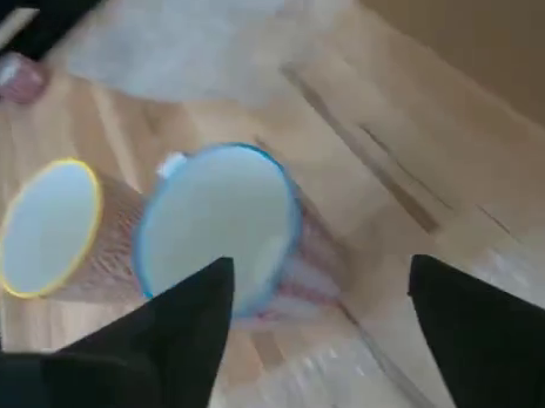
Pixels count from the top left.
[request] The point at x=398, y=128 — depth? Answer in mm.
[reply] Roughly 249 mm.
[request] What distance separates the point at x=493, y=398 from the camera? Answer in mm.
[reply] Roughly 69 mm.
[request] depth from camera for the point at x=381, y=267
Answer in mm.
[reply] Roughly 219 mm.
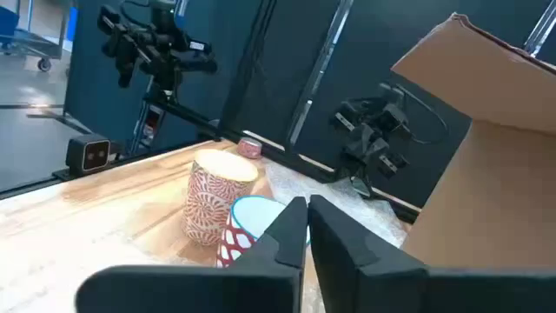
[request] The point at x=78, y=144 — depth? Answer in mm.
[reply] Roughly 384 mm.
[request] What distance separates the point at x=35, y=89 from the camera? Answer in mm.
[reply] Roughly 2414 mm.
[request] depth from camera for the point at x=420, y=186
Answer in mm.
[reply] Roughly 786 mm.
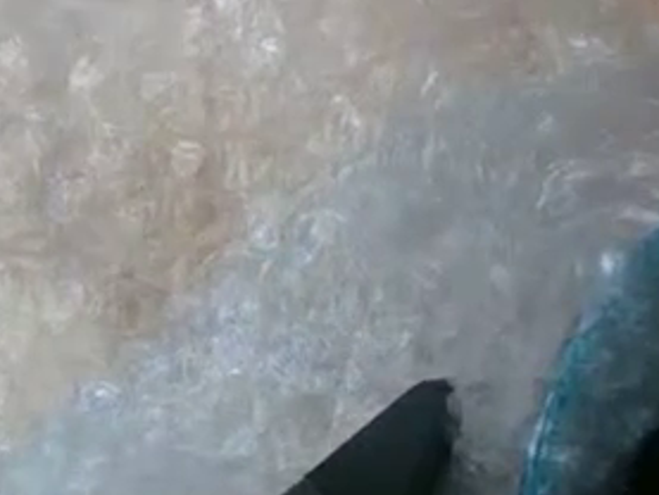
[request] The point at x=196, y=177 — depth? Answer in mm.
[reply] Roughly 178 mm.
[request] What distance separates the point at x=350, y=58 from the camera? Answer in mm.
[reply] Roughly 180 mm.
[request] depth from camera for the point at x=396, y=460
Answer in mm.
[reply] Roughly 76 mm.
